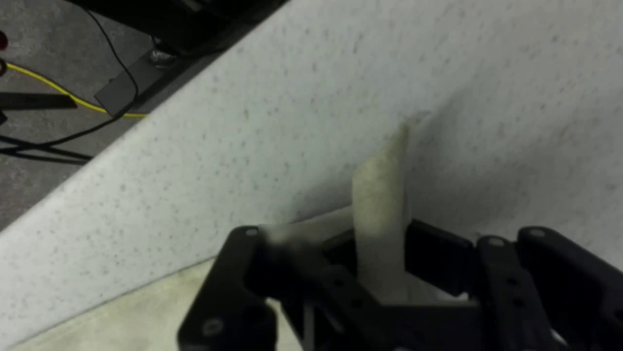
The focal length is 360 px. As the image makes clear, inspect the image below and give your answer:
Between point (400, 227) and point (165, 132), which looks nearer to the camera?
point (400, 227)

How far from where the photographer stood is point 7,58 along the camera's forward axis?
956 mm

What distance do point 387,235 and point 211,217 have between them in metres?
0.084

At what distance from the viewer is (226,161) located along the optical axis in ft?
0.536

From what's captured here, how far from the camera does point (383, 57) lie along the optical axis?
0.511ft

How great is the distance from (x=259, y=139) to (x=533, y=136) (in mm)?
127

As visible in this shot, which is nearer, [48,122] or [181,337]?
[181,337]

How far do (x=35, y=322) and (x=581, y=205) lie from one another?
275mm

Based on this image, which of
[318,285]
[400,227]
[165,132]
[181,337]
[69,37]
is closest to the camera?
[181,337]

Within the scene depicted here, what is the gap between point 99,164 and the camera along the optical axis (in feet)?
0.532

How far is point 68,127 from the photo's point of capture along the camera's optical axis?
39.75 inches

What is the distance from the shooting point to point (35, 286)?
0.569ft

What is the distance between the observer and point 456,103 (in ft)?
0.530

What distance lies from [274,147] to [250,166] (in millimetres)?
14

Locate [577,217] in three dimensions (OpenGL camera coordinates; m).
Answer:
(0.130, -0.020, -0.176)

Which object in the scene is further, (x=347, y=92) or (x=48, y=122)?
(x=48, y=122)

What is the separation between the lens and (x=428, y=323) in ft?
0.286

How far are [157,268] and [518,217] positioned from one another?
0.178 metres

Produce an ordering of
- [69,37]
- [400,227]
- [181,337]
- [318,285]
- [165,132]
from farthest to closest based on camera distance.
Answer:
[69,37]
[165,132]
[400,227]
[318,285]
[181,337]

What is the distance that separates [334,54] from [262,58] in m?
0.031

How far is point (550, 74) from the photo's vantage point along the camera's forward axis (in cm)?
16.0

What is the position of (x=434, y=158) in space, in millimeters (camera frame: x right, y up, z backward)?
(57, 8, -167)

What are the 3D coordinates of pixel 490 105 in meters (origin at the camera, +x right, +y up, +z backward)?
(0.081, 0.032, -0.162)
